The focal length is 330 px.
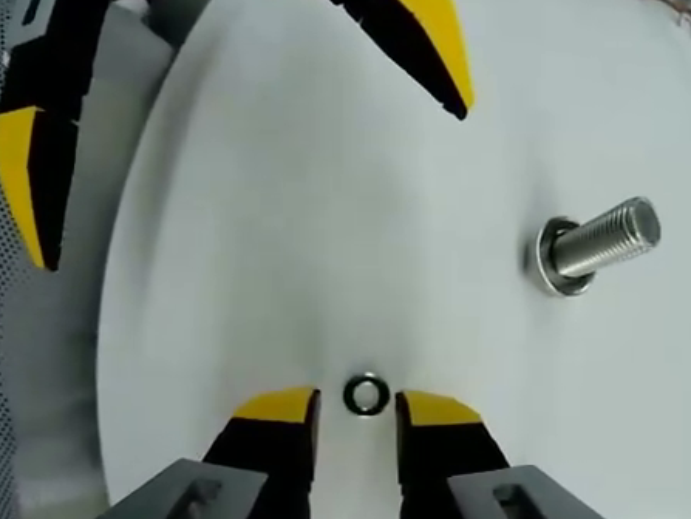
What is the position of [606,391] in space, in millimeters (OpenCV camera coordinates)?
(139, 72, 123)

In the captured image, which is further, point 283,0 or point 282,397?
point 283,0

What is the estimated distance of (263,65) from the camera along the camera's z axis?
168mm

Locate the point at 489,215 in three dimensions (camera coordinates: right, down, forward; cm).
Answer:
(6.8, -2.1, 14.5)

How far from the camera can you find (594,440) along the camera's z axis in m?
0.12

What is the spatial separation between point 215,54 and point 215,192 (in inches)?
4.15

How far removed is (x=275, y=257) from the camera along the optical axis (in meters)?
0.14

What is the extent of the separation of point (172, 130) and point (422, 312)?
167mm

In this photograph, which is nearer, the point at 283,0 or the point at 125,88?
the point at 125,88

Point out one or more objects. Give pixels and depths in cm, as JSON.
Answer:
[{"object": "bolt", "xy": [595, 247], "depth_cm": 9.4}, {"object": "small dark washer", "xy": [367, 396], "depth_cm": 12.9}]

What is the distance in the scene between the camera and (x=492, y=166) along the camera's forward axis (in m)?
0.15

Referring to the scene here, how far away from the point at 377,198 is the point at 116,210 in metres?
0.15

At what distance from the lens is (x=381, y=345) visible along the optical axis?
13.4 cm

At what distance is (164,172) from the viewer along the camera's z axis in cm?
15.5

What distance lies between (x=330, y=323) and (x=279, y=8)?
0.22 metres

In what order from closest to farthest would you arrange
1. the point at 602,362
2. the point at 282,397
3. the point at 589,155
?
the point at 282,397
the point at 602,362
the point at 589,155

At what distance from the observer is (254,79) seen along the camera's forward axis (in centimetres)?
16.6

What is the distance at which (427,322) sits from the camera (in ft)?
0.44
